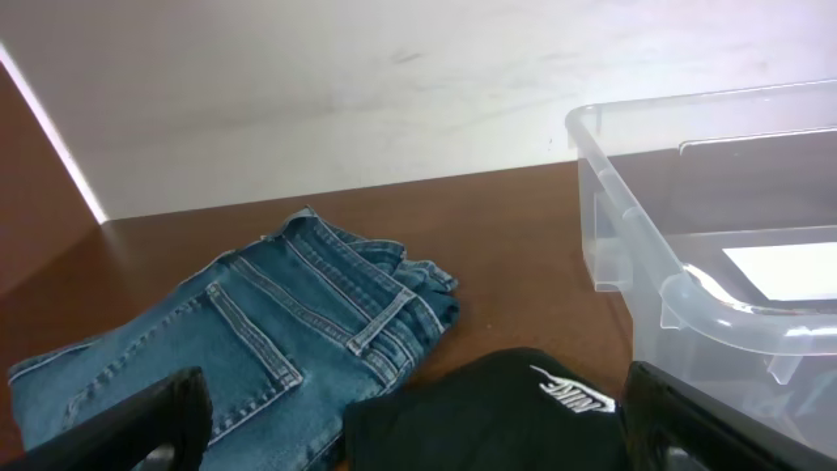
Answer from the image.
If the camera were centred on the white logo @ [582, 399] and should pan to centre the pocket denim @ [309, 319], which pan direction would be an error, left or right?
Right.

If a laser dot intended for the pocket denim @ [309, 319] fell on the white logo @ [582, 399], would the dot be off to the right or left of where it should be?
Right.

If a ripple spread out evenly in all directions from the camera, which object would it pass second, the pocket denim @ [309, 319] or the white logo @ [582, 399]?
The pocket denim.

